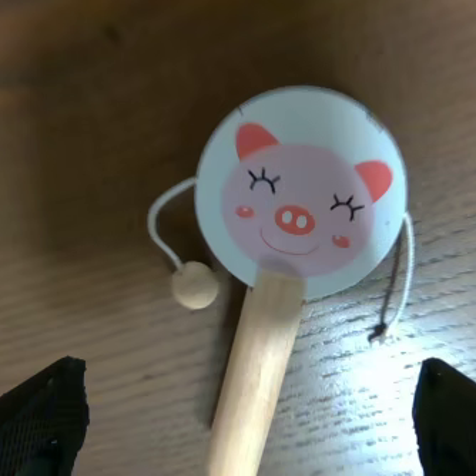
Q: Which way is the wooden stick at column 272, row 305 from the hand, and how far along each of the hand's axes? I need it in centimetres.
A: 0.8 centimeters right / 0.3 centimeters up / 2.3 centimeters forward
